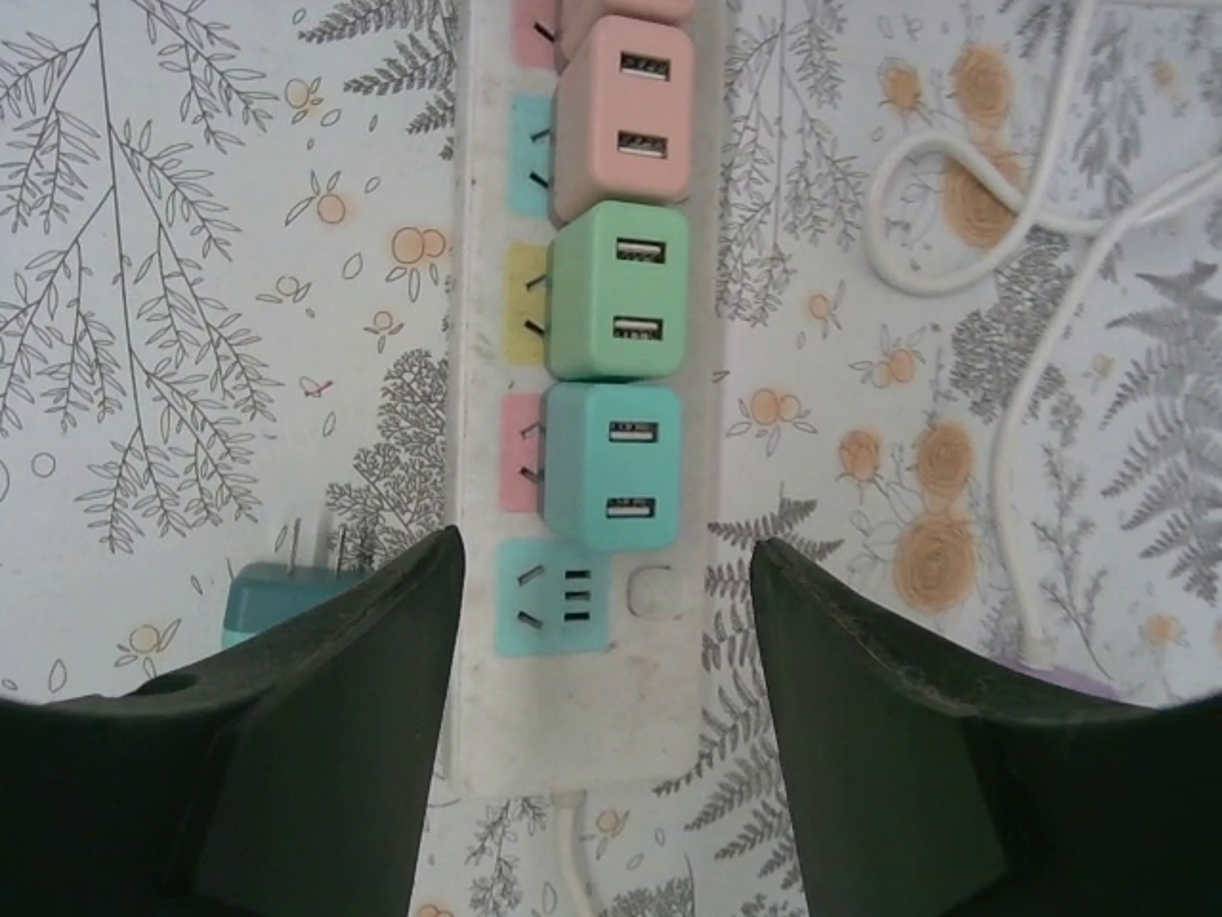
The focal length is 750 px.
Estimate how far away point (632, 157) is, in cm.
17.3
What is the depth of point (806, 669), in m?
0.105
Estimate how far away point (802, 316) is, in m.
0.275
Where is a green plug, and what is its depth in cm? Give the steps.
Location: (619, 293)
Edge pixels: (616, 201), (616, 379)
Size in the image = 379 - 201 = 178 px
True size ~ 4.1 cm
Distance = focal length * true size / size in the image = 750 * 4.1 / 178 = 17.3 cm
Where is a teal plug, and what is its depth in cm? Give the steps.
Location: (615, 469)
Edge pixels: (612, 383), (612, 551)
Size in the image = 551 - 383 = 168 px
True size ~ 4.0 cm
Distance = focal length * true size / size in the image = 750 * 4.0 / 168 = 17.9 cm
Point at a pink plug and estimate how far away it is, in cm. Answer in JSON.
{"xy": [621, 119], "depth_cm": 17.2}
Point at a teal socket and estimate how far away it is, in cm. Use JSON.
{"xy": [558, 598], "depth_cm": 22.0}
